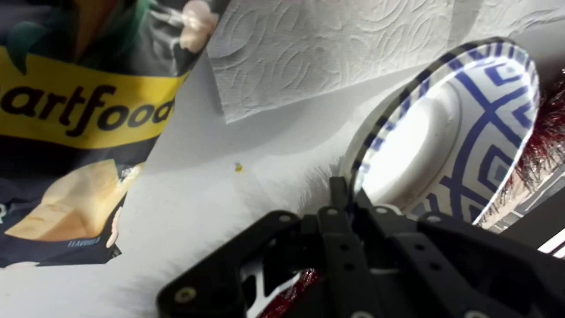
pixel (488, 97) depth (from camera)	176 millimeters
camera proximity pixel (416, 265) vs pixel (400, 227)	pixel (416, 265)
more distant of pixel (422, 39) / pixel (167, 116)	pixel (422, 39)
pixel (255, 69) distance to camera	183 millimeters
